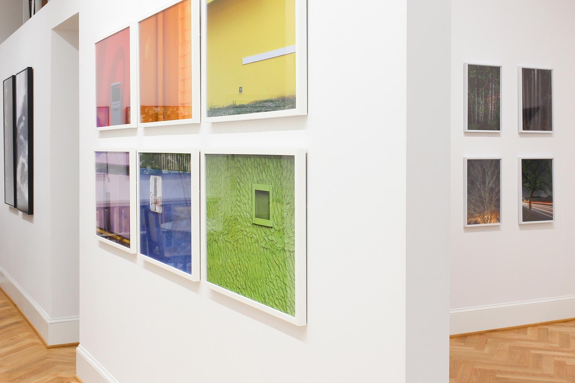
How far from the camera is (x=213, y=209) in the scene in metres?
2.34

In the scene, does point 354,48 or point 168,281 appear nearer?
point 354,48

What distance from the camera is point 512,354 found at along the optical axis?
4363 millimetres

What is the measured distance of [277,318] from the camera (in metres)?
2.01

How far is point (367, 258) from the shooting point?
1634 millimetres

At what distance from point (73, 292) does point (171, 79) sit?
2744 mm

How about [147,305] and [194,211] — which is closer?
[194,211]

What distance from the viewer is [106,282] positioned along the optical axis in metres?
3.56

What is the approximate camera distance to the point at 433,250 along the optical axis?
5.09 feet

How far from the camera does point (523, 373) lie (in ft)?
13.1

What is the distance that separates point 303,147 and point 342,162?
0.68 ft

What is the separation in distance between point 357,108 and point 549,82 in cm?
395

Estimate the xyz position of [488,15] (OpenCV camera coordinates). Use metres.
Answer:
(1.57, -1.38, 4.76)

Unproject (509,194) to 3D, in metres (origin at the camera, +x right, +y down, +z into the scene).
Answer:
(1.76, 0.02, 4.89)

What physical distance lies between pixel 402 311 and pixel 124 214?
202 cm

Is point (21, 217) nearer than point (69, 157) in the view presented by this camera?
No

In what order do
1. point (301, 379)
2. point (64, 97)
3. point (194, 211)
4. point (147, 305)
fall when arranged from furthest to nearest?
point (64, 97), point (147, 305), point (194, 211), point (301, 379)

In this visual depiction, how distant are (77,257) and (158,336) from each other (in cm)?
217

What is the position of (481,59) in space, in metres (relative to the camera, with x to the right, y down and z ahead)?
(1.50, -1.02, 4.74)

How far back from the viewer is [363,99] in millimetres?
1628

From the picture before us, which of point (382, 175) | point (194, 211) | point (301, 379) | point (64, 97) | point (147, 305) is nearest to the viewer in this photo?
point (382, 175)

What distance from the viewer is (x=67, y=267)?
4793 mm

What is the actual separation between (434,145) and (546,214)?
12.9 feet
